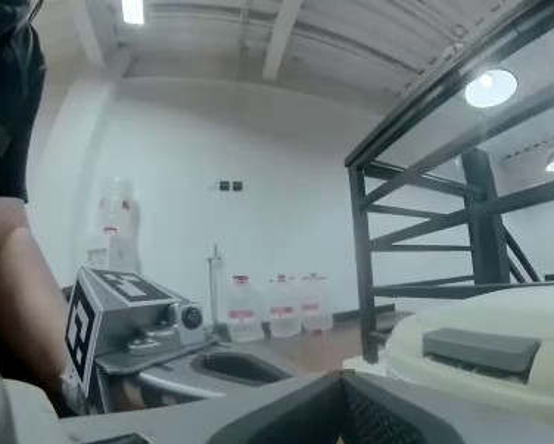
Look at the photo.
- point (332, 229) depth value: 2.503 m
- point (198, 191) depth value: 2.449 m
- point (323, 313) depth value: 2.100 m
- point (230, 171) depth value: 2.549 m
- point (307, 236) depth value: 2.446 m
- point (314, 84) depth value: 3.023 m
